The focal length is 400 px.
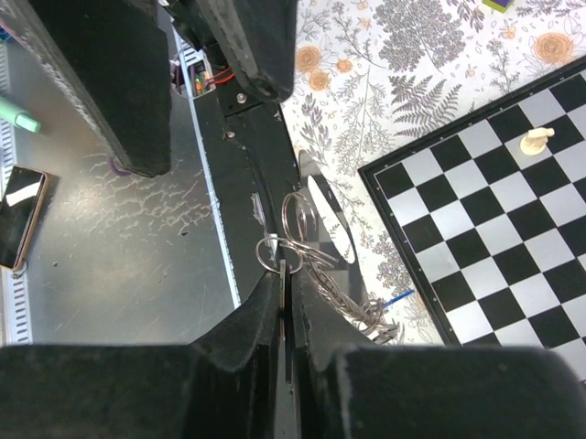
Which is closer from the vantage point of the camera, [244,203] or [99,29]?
[99,29]

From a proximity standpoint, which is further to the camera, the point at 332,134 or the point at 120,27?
the point at 332,134

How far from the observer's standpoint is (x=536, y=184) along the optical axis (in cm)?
42.9

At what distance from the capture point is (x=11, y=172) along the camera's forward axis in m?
0.666

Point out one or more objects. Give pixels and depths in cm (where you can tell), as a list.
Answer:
- thin silvery key (285, 266)
- grey-brown strap (347, 304)
- phone (17, 229): 62.3 cm
- pale pawn (537, 140): 41.5 cm

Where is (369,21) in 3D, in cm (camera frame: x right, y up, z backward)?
(10.5, 27.1, -54.3)

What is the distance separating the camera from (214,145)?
0.566m

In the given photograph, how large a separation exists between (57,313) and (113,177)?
22.1 centimetres

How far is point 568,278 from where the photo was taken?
0.404 m

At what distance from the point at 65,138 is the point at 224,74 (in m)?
0.297

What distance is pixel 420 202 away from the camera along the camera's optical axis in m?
0.459

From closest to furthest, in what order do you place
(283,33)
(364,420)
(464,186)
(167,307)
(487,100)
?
(364,420), (283,33), (464,186), (487,100), (167,307)

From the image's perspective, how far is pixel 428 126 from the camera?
0.493 meters

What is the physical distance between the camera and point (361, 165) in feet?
1.661

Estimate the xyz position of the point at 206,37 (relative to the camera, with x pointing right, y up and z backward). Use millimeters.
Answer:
(-107, 225, -487)

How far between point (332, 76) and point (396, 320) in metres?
0.330

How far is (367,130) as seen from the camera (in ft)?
1.685

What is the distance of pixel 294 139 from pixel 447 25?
24.5 cm
